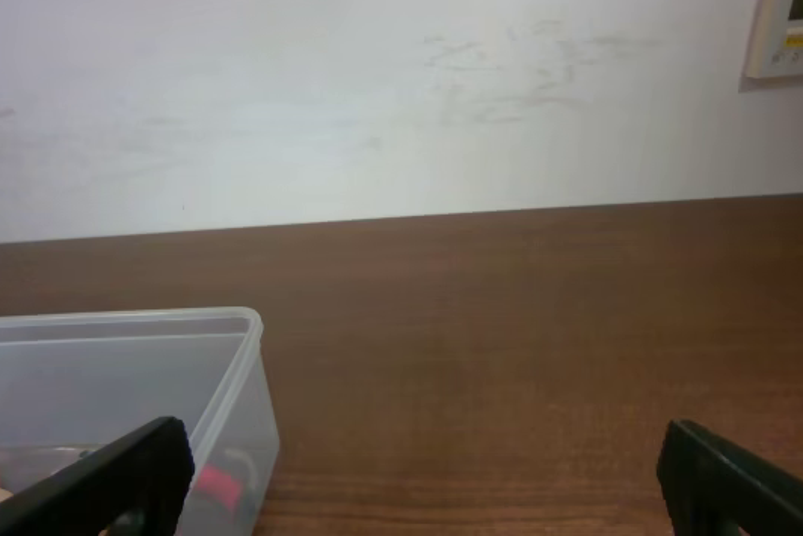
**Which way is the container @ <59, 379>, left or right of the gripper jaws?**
Left.

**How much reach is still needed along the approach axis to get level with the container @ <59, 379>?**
~7.0 in.

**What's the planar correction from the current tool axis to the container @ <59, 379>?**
9.1 in left, then 4.9 in down.

